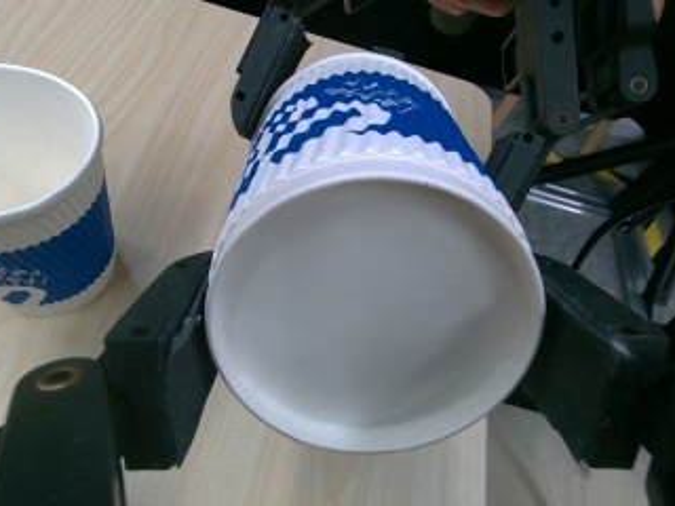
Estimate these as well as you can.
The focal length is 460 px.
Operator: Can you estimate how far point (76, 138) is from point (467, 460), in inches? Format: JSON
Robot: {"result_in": 9.1}
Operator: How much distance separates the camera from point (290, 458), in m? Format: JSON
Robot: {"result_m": 0.206}
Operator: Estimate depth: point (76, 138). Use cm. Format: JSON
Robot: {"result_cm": 18.8}
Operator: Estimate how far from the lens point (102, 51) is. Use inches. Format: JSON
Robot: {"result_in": 12.6}
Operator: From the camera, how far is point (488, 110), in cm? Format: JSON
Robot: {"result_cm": 37.5}
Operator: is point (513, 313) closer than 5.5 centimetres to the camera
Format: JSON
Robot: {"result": false}
